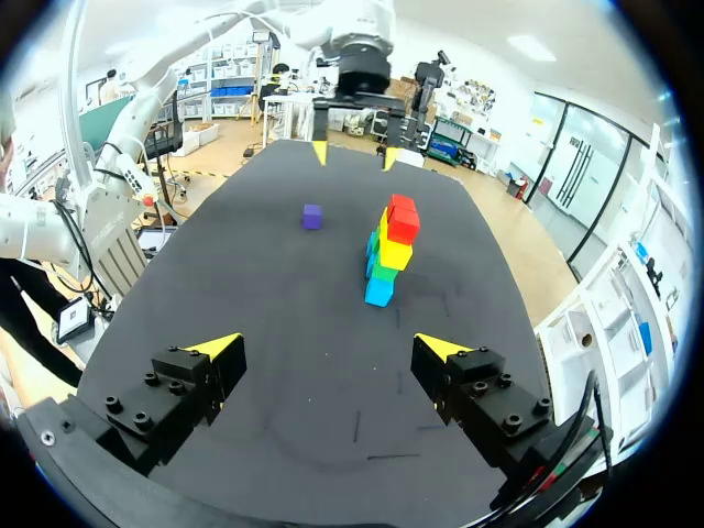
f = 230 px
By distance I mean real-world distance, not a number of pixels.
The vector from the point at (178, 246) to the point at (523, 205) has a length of 469.2 cm.
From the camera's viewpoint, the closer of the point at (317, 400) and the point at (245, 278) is the point at (317, 400).
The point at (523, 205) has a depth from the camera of 314.8 cm.
